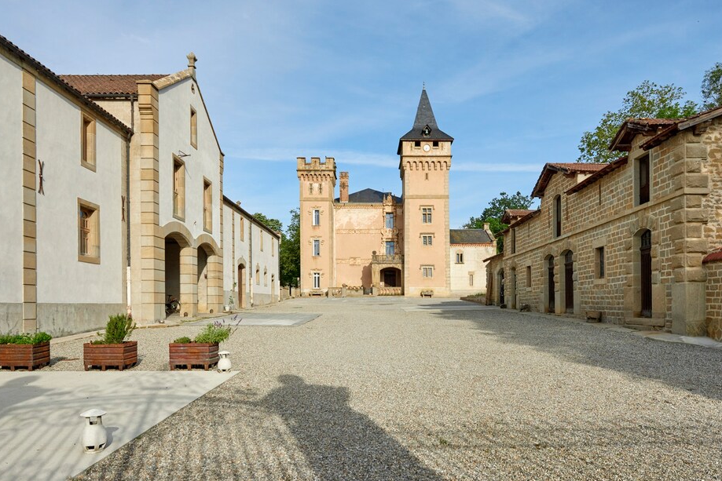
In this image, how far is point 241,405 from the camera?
6.80 metres

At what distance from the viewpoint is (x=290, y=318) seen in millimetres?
20874

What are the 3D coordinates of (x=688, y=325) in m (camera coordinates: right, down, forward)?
(7.90, 2.05, 13.16)

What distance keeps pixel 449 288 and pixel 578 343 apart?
4246 centimetres

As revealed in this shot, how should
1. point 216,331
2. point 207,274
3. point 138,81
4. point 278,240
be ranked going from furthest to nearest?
point 278,240 > point 207,274 > point 138,81 > point 216,331

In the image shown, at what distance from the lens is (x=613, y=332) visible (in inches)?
598

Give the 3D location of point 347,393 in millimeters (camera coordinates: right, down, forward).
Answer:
(-166, 1998, 7394)

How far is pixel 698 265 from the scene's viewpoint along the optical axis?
13217mm

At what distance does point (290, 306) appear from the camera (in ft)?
115

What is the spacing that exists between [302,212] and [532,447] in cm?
5496

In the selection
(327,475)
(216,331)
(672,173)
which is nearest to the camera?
(327,475)

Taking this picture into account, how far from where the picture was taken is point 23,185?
1326 cm

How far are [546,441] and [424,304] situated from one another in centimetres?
3258

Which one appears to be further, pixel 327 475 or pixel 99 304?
pixel 99 304

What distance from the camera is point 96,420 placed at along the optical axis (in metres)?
4.90

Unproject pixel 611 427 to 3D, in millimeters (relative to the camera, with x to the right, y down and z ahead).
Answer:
(2526, 1882, 5563)

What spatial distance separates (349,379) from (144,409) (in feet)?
9.66

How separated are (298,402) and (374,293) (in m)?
49.7

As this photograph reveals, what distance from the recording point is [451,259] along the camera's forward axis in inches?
2369

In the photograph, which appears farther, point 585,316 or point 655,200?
point 585,316

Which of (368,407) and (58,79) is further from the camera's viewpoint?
(58,79)

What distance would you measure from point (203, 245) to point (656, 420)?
2106cm

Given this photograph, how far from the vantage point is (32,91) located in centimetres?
1362
